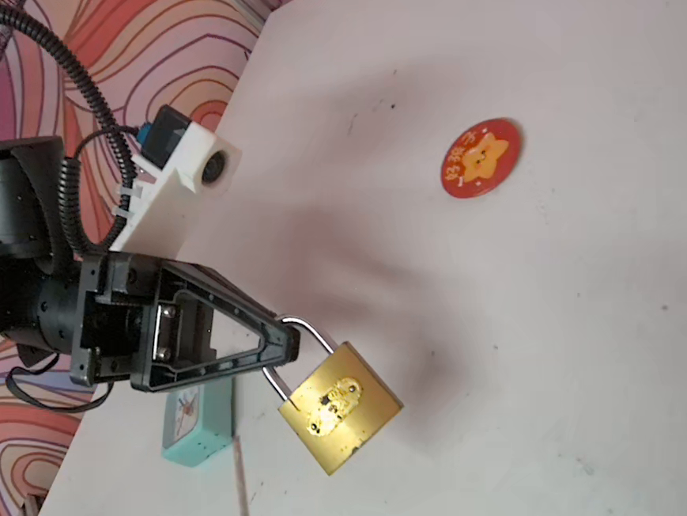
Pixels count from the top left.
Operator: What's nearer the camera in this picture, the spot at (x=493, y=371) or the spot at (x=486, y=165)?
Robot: spot at (x=493, y=371)
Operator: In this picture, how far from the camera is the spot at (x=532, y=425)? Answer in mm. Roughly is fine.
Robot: 251
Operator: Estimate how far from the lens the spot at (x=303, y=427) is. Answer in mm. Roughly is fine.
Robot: 254
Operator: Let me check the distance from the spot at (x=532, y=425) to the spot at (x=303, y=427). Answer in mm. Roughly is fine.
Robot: 102
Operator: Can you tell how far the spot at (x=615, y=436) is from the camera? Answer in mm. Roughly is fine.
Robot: 228
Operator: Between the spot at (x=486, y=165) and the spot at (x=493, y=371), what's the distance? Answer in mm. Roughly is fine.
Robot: 118
